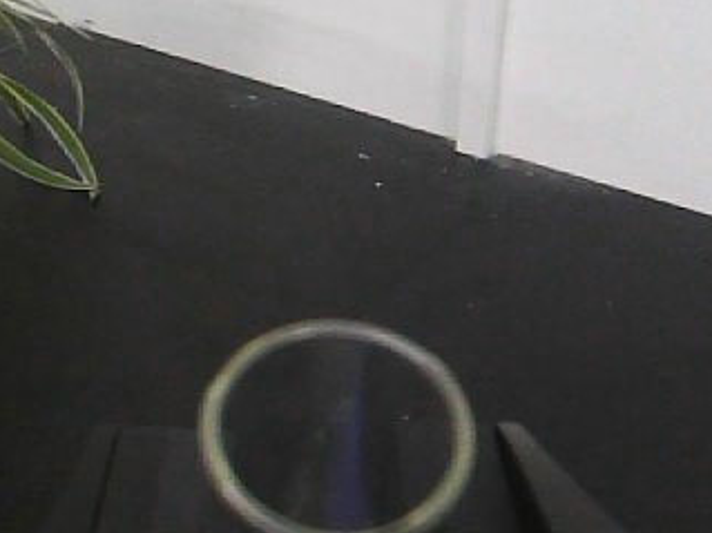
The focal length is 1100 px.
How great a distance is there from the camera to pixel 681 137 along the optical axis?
2.496 feet

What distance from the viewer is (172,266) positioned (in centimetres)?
72.4

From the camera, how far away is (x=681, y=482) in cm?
58.3

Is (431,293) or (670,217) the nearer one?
(431,293)

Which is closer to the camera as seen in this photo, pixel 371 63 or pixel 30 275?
pixel 30 275

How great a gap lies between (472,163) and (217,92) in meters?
0.234

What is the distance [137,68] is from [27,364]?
0.389 meters

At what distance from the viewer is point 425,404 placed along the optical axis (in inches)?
3.81

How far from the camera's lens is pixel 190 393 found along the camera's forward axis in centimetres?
62.5

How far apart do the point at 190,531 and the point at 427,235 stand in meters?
0.665

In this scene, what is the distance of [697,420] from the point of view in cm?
62.0

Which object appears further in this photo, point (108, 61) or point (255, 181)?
point (108, 61)

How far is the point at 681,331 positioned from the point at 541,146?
7.96 inches

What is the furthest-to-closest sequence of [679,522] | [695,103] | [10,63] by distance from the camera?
[10,63] > [695,103] > [679,522]

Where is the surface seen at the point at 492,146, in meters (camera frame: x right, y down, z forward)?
(0.104, -0.092, 0.840)

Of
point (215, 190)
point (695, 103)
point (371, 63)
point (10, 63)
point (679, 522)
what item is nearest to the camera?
point (679, 522)

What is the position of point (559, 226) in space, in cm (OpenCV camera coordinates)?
(14.0, -2.8, 76.6)

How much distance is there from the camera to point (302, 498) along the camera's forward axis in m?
0.105

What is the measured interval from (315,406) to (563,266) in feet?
2.107

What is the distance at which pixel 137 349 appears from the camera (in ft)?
2.155

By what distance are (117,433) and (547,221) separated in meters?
0.679

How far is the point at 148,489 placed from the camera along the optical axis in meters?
0.105

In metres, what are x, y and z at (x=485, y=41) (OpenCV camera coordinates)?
(0.094, -0.163, 0.793)
